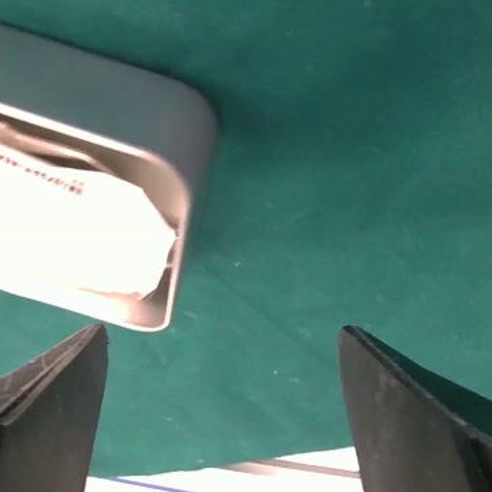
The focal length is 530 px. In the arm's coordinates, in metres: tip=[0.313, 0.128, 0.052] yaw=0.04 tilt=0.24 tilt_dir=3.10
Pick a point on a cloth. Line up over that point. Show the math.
Cloth: pixel (429, 172)
Where the gripper would land: (253, 232)
Offset right in the picture ≈ 0.047 m
Offset up in the picture ≈ 0.035 m
Picture right, in the arm's axes = (cos(yaw), sin(yaw)) = (cos(0.04), sin(0.04)) = (0.999, 0.040)
Picture up, in the arm's axes = (-sin(yaw), cos(yaw)) = (-0.040, 0.999)
Move = offset right · picture right + offset up · picture up = 0.047 · (0.999, 0.040) + 0.035 · (-0.040, 0.999) = (0.046, 0.037) m
New position = tip + move = (0.313, 0.128) + (0.046, 0.037) = (0.359, 0.165) m
Length of the move = √(0.046² + 0.037²) = 0.059 m
Lined up before moving (within 0.02 m)? 0.059 ≥ 0.02, so no
